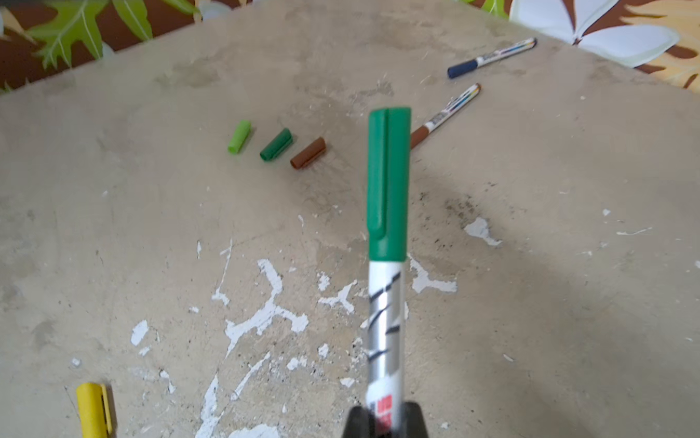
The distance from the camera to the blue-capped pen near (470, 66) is 43 cm.
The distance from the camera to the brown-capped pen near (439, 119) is 37 cm.
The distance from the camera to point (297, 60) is 49 cm.
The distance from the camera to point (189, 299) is 28 cm.
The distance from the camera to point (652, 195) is 29 cm.
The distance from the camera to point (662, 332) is 22 cm.
